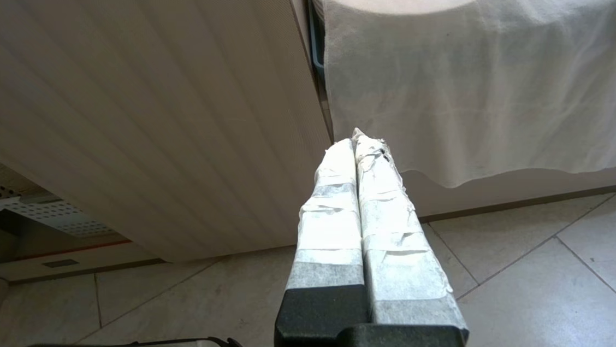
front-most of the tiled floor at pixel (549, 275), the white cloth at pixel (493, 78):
the white cloth
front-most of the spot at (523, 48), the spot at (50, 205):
the spot at (523, 48)
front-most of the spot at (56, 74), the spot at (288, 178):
the spot at (56, 74)
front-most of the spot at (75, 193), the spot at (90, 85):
the spot at (90, 85)
